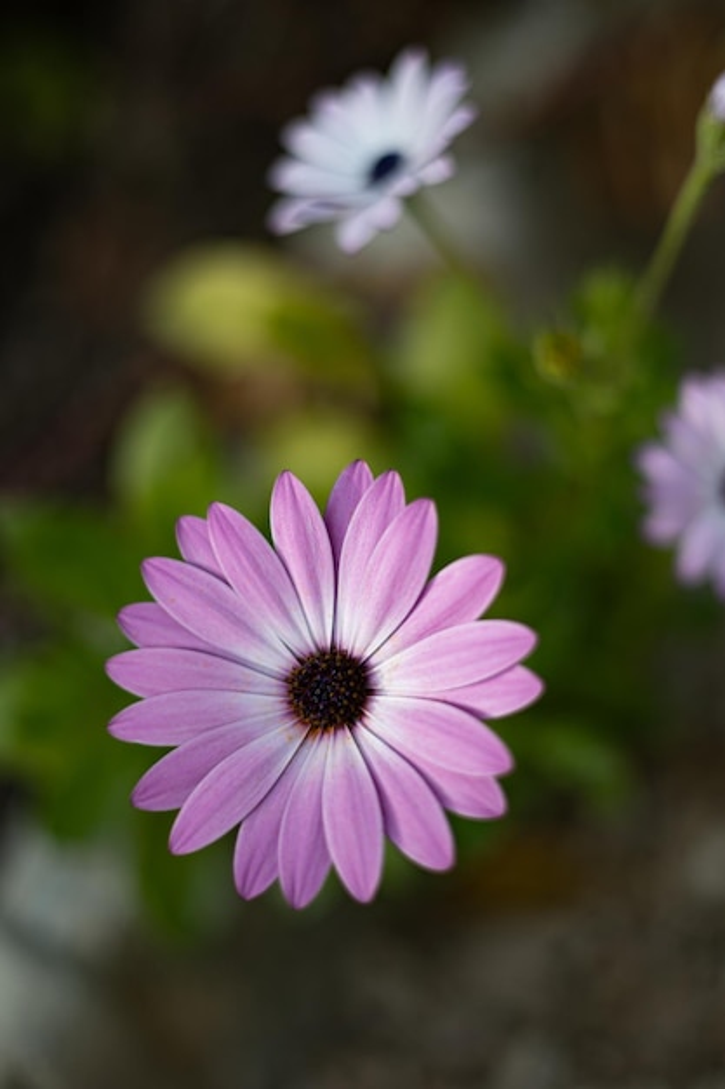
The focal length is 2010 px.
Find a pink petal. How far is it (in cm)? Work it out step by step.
Pixel: (185, 672)
Opposite edges: (106, 667), (280, 682)
Size in the image = √((280 - 106)² + (682 - 667)²) = 175 px
Real size ≈ 2.5 cm
Distance = focal length · real size / size in the image = 2010 · 2.5 / 175 = 28.7 cm
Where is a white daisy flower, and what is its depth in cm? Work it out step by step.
Pixel: (369, 148)
Opposite edges: (273, 230), (463, 70)
Size in the image = √((463 - 273)² + (230 - 70)²) = 248 px
Real size ≈ 4.5 cm
Distance = focal length · real size / size in the image = 2010 · 4.5 / 248 = 36.5 cm
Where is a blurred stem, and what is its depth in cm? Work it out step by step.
Pixel: (673, 237)
Opposite edges: (640, 315), (705, 162)
Size in the image = √((705 - 640)² + (315 - 162)²) = 166 px
Real size ≈ 3.0 cm
Distance = focal length · real size / size in the image = 2010 · 3.0 / 166 = 36.3 cm
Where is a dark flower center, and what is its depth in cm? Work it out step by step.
Pixel: (329, 689)
Opposite edges: (291, 707), (367, 672)
Size in the image = √((367 - 291)² + (707 - 672)²) = 84 px
Real size ≈ 1.2 cm
Distance = focal length · real size / size in the image = 2010 · 1.2 / 84 = 28.7 cm
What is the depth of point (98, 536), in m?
0.451
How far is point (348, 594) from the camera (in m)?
0.284
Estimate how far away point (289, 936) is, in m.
0.513
